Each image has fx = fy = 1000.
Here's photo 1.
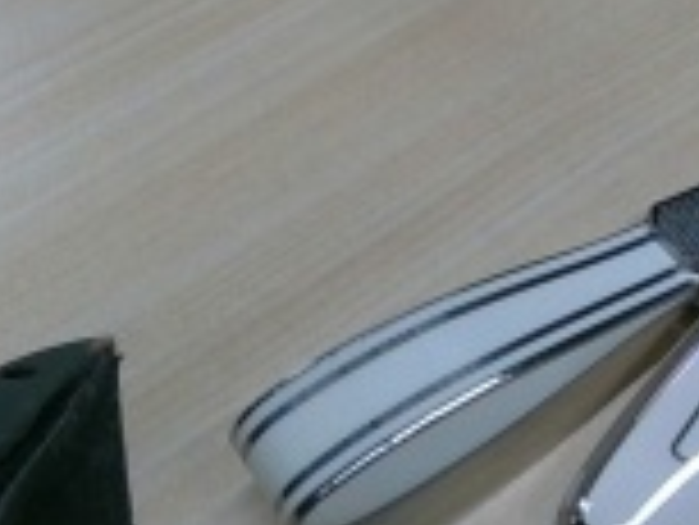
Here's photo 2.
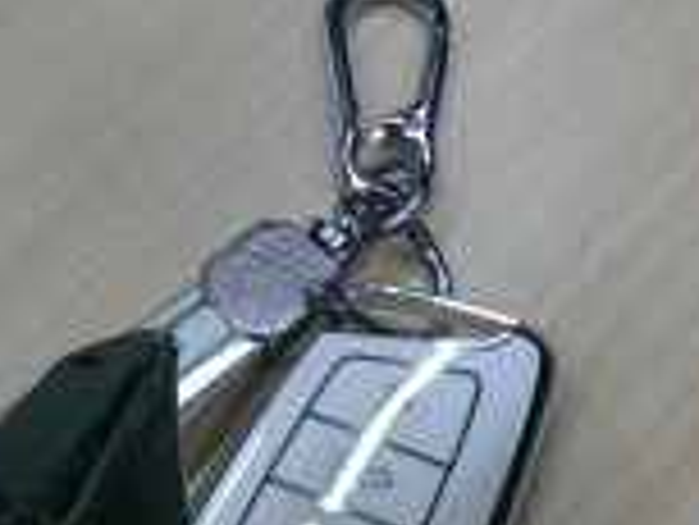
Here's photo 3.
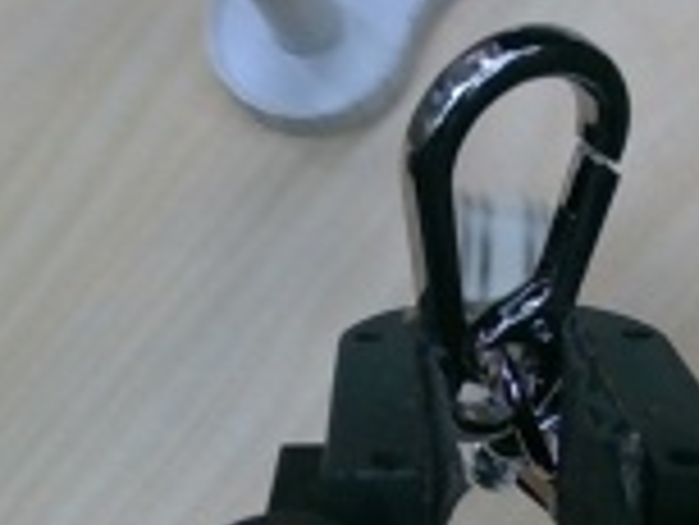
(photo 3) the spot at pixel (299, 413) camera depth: 0.282 m
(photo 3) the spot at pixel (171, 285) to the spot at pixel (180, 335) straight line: 0.015 m
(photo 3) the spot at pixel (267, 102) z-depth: 0.288 m
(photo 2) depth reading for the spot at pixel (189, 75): 0.177 m
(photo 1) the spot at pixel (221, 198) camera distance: 0.182 m
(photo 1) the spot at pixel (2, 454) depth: 0.076 m
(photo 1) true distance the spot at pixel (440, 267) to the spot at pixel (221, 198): 0.043 m
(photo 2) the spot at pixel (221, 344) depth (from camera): 0.146 m
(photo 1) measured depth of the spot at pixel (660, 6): 0.201 m
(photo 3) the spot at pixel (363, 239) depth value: 0.287 m
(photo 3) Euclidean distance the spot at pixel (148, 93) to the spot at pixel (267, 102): 0.042 m
